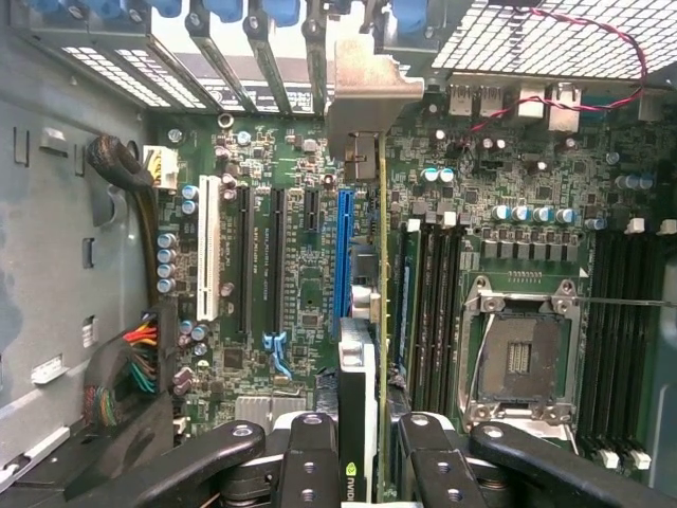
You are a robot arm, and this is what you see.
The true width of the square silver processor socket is 5 centimeters.
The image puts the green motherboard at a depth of 26 centimeters.
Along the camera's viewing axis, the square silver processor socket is 27 centimeters out.
